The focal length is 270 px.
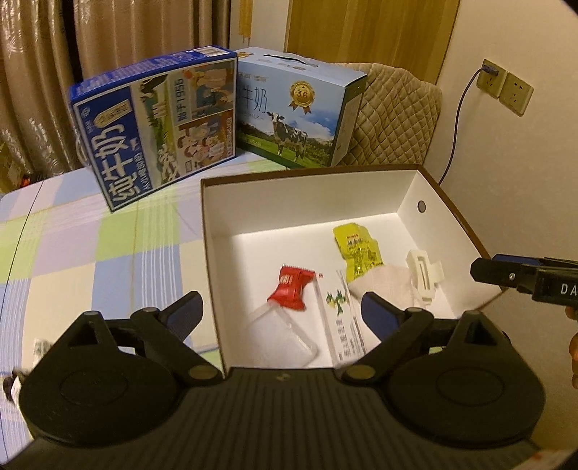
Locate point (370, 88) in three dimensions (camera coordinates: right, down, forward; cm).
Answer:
(21.4, -34.4, 57.1)

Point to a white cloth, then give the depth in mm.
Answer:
(387, 286), 312 mm

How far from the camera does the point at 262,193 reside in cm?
36.1

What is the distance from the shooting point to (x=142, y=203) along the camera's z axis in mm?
443

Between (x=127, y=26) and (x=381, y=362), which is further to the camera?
(x=127, y=26)

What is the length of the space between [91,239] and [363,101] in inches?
25.83

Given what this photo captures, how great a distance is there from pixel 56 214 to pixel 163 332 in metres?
0.53

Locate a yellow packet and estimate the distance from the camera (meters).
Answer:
(358,253), 0.391 meters

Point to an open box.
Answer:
[213, 253]

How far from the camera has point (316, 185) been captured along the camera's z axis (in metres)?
0.37

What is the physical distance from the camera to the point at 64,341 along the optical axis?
0.194ft

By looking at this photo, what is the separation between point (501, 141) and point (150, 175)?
826 mm

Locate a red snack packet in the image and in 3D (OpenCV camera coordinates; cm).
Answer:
[291, 289], at (1.1, 7.6, 33.8)

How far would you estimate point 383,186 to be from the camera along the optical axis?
413 millimetres

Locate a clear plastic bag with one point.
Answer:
(285,338)

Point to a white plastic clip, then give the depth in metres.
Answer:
(425, 275), 0.364 metres

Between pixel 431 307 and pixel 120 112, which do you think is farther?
pixel 431 307

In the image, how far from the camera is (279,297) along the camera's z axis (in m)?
0.33

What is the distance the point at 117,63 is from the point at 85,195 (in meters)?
1.02

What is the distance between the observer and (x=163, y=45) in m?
1.02

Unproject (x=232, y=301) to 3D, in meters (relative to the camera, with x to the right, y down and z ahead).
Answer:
(-0.066, 0.094, 0.343)

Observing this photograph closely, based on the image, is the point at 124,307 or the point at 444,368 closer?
the point at 444,368

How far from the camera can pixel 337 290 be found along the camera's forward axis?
1.112 feet
